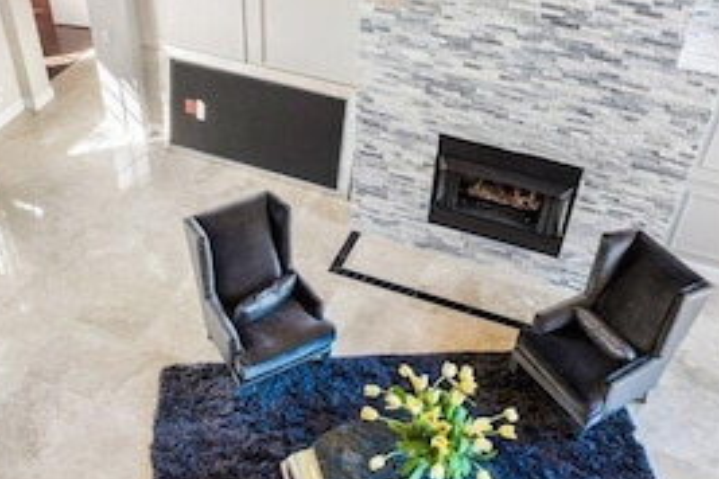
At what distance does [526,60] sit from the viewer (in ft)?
18.0

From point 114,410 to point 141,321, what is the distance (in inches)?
30.7

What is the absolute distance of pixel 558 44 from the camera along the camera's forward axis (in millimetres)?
5323

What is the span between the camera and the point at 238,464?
196 inches

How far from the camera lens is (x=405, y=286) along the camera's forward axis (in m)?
6.27

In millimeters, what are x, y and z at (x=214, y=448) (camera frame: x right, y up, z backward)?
(-888, -1260, -5051)

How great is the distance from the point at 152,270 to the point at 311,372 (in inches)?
62.2

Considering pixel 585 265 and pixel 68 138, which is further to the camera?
pixel 68 138

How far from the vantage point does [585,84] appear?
543 cm

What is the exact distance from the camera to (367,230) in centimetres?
672

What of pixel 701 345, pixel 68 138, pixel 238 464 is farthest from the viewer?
pixel 68 138

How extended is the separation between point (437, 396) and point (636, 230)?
185 centimetres

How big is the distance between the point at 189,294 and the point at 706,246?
3804 millimetres

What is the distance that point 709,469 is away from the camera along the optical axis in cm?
520

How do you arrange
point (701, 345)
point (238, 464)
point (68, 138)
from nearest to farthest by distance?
point (238, 464), point (701, 345), point (68, 138)

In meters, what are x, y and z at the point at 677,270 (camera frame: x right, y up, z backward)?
(1.83, -0.18, -5.02)

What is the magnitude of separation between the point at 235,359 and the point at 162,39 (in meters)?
3.33

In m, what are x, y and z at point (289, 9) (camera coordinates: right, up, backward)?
(-0.55, 1.79, -6.44)

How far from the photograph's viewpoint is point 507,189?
6.14 m

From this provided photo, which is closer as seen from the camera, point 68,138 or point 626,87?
point 626,87

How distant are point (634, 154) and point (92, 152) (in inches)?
179

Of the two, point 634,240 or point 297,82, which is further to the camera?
point 297,82

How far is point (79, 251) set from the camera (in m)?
6.37
